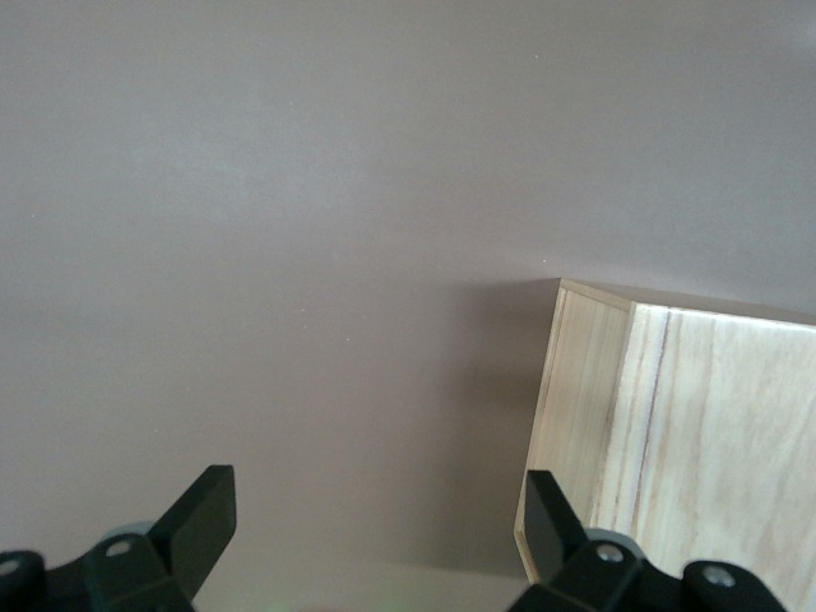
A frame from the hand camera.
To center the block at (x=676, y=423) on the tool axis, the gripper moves 23.2 cm right and 5.4 cm down.
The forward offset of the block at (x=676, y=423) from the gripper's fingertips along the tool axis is 24.4 cm.
